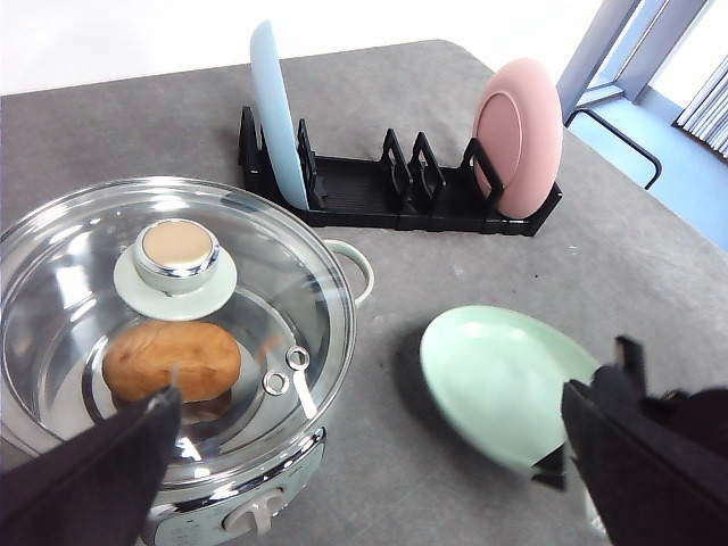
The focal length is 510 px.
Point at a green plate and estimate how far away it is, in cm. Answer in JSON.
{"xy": [496, 366], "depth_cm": 54.6}
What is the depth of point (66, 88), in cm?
67.3
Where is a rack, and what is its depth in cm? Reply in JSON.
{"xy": [390, 192], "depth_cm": 70.1}
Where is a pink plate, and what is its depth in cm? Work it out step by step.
Position in the image: (519, 131)
Opposite edges: (501, 70), (544, 200)
Size in the image = √((544 − 501)² + (200 − 70)²) = 137 px
Actual size ≈ 17.5 cm
Depth = focal length × actual size / size in the image = 510 × 17.5 / 137 = 65.1 cm
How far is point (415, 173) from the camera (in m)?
0.719
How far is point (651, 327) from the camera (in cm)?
68.3
